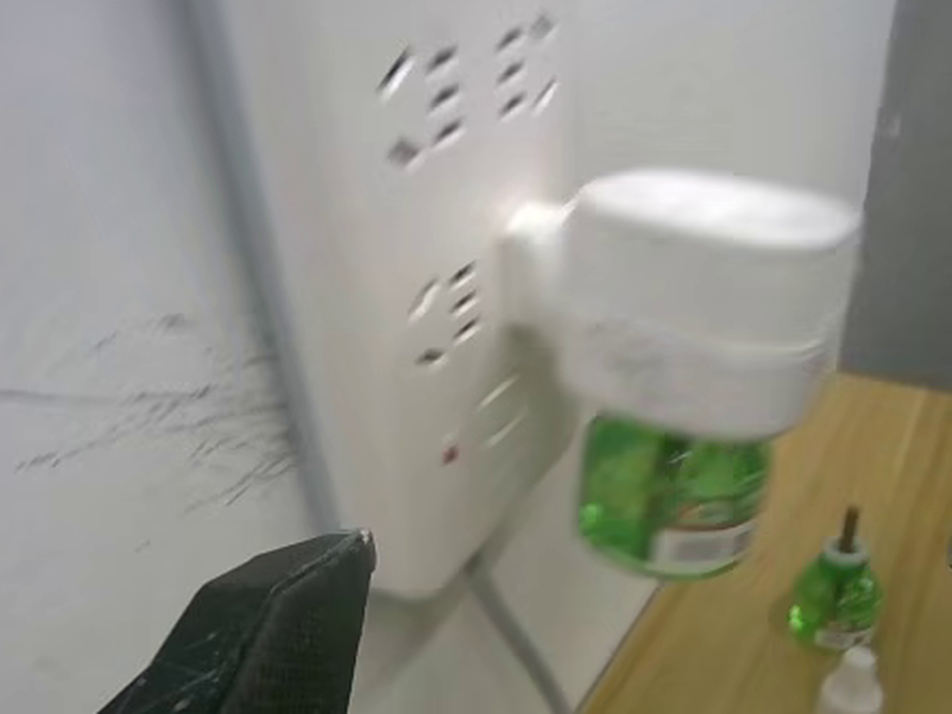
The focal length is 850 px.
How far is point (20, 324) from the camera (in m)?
0.13
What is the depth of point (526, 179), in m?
0.19
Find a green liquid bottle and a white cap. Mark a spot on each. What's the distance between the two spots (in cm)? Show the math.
Green liquid bottle: pixel (670, 500), depth ≈ 18.7 cm
White cap: pixel (850, 693), depth ≈ 36.6 cm
Difference in the image plane ≈ 13.0 cm
Depth difference = 36.6 - 18.7 = 17.9 cm
Straight-line distance = √(difference in the image plane² + depth difference²) = √(13.0² + 17.9²) = 22.1 cm
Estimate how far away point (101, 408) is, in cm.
14.7
